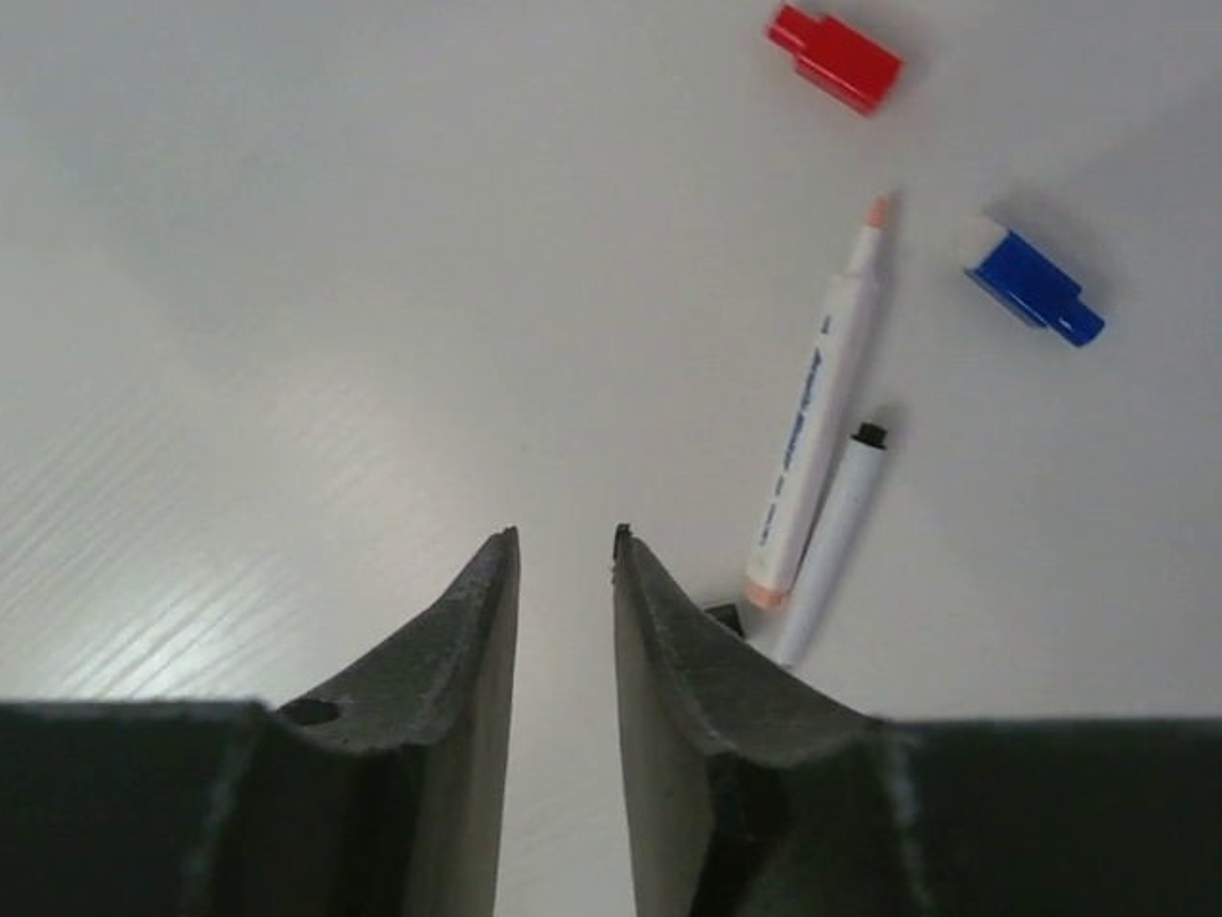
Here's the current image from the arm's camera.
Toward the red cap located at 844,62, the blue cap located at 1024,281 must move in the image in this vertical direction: up.
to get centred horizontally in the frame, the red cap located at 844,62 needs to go left.
